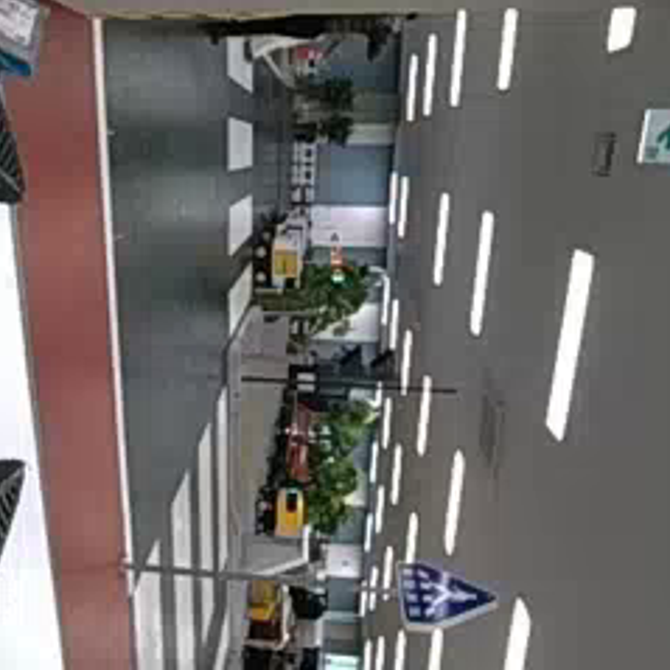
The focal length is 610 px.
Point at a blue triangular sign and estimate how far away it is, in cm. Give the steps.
Position in the image: (444, 601)
Edges: (399, 597), (494, 597)
Size in pixels = 494 - 399 = 95 px
Actual size ≈ 49.0 cm
Distance from the camera = focal length × actual size / size in pixels = 610 × 49.0 / 95 = 314.6 cm
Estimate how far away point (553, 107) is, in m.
4.515
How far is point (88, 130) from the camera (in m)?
2.780
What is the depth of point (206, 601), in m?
6.072
